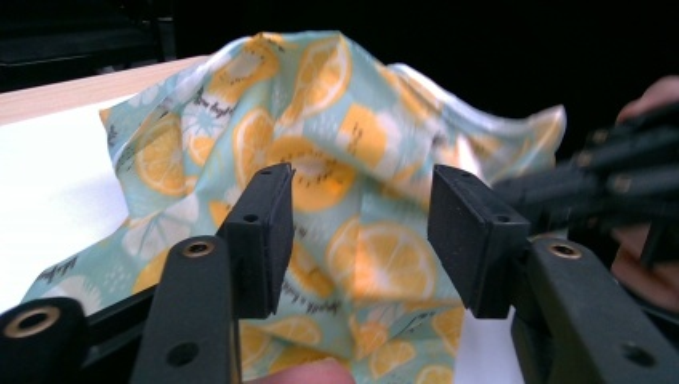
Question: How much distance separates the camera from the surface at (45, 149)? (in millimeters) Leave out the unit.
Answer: 292

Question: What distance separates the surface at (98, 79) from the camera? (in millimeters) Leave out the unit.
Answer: 409

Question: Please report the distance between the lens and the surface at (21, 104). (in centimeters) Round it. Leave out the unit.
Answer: 34

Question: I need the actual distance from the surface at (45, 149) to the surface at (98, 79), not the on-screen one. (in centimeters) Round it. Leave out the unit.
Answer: 16

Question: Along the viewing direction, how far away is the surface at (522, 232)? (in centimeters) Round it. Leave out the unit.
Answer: 8

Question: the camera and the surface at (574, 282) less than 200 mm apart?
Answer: Yes.

